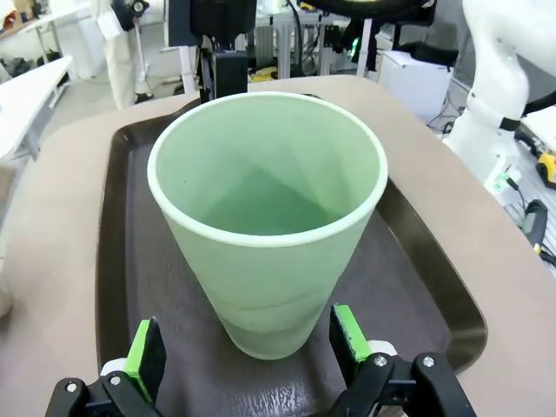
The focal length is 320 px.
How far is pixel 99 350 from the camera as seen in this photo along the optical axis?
18.6cm

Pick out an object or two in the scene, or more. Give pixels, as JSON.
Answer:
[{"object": "pale green cup", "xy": [266, 217]}]

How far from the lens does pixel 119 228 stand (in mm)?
285

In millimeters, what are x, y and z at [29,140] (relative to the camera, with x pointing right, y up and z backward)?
(-631, 195, -636)

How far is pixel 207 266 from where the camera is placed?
0.11 m

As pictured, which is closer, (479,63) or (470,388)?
(470,388)

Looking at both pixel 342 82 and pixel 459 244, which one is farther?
pixel 342 82

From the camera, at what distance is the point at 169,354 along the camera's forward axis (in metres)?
0.21

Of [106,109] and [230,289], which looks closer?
[230,289]

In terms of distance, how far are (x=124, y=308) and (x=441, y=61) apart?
2.18 meters

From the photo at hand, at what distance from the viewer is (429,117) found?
2.01 meters

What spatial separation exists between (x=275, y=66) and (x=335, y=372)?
6.935 feet

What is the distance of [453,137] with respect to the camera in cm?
55.4

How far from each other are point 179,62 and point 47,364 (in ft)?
10.28

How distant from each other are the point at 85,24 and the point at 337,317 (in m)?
3.45

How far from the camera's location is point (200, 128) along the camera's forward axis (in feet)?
0.44

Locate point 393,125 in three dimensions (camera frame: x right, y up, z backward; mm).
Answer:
(181, 133, -430)

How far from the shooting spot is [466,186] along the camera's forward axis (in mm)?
346
